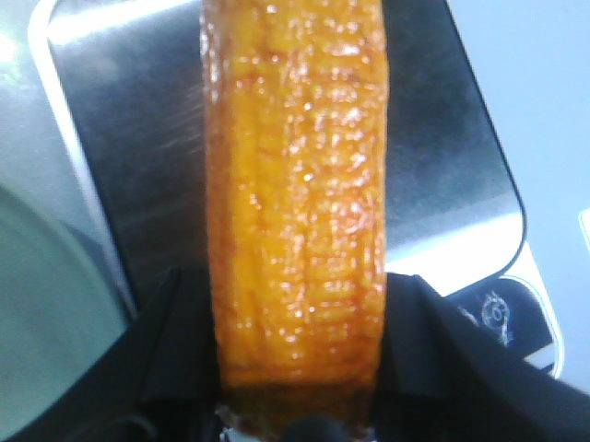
### Estimate the extra distance from the camera to the spot at pixel (459, 51) compared with the spot at pixel (341, 168).
(A) 5.3 cm
(B) 13.4 cm
(C) 21.2 cm
(D) 8.5 cm
(D) 8.5 cm

### How much farther from the viewer is the spot at pixel (438, 287) than the spot at pixel (195, 337)?
(A) 13.9 cm
(B) 3.5 cm
(C) 27.8 cm
(D) 7.0 cm
(D) 7.0 cm

### Less than 30 cm from the camera: is that where the spot at pixel (472, 273) is?
(A) Yes
(B) No
(A) Yes

### What depth does the camera see the spot at pixel (560, 36) at?
(A) 22.4 cm
(B) 12.4 cm
(A) 22.4 cm

### What depth would a depth sensor at the camera report for the spot at pixel (69, 273)?
(A) 7.2 cm
(B) 14.6 cm
(B) 14.6 cm

